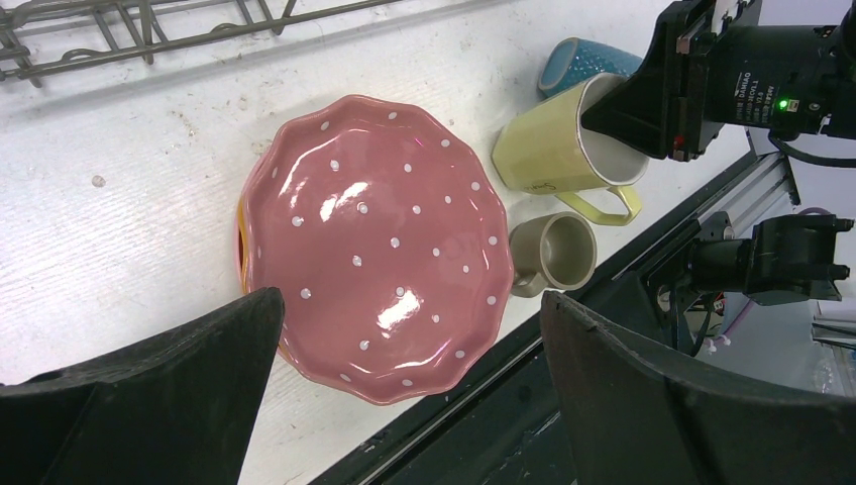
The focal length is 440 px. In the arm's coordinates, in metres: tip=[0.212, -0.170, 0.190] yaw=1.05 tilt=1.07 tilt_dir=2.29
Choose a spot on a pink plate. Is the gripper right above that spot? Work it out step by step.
Pink plate: pixel (372, 229)
Where the gripper would land: (312, 292)
Gap right in the image ≈ 0.041 m
Gap up in the image ≈ 0.041 m
Image right, in the arm's axes = (cos(yaw), sin(yaw)) = (cos(1.05), sin(1.05)) = (0.498, 0.867)
Image up, in the arm's axes = (-sin(yaw), cos(yaw)) = (-0.867, 0.498)
Move = gap right × image right + gap up × image up = 0.041 × (0.498, 0.867) + 0.041 × (-0.867, 0.498) = (-0.015, 0.056) m
Goal = tip + move = (0.212, -0.170) + (-0.015, 0.056) = (0.197, -0.114) m
Distance to move = √((-0.015)² + 0.056²) = 0.058 m
Lined up (within 0.02 m)? 0.058 ≥ 0.02, so no
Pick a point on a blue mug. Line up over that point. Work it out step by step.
Blue mug: pixel (583, 58)
Where the gripper would land: (312, 292)
Gap right in the image ≈ 0.230 m
Gap up in the image ≈ 0.204 m
Image right, in the arm's axes = (cos(yaw), sin(yaw)) = (cos(1.05), sin(1.05)) = (0.498, 0.867)
Image up, in the arm's axes = (-sin(yaw), cos(yaw)) = (-0.867, 0.498)
Move = gap right × image right + gap up × image up = 0.230 × (0.498, 0.867) + 0.204 × (-0.867, 0.498) = (-0.062, 0.301) m
Goal = tip + move = (0.212, -0.170) + (-0.062, 0.301) = (0.150, 0.131) m
Distance to move = √((-0.062)² + 0.301²) = 0.307 m
Lined up before the move (within 0.02 m)? 0.307 ≥ 0.02, so no
